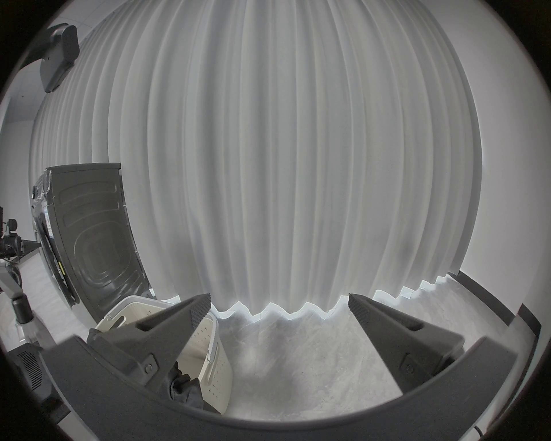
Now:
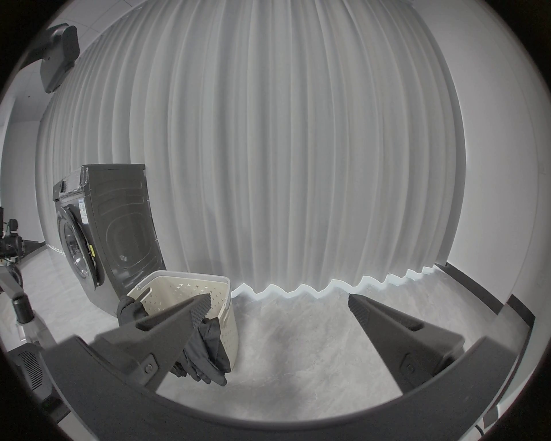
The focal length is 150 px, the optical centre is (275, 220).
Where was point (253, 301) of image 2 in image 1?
[249, 324]
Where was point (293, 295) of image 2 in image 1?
[296, 316]
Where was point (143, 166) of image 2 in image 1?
[118, 165]
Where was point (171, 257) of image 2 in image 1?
[154, 271]
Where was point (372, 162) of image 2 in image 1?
[395, 159]
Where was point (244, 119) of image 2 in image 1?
[235, 102]
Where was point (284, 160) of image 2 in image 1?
[287, 153]
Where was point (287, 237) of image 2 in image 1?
[291, 252]
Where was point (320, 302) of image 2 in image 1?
[327, 324]
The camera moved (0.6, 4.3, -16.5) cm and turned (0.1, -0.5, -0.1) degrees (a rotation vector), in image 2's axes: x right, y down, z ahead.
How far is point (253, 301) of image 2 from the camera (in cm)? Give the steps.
Match in image 1: (249, 324)
Lens distortion: too large to triangulate
Estimated depth: about 83.6 cm
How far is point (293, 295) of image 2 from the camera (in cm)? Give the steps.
Match in image 1: (296, 316)
Lens distortion: too large to triangulate
Estimated depth: about 88.3 cm
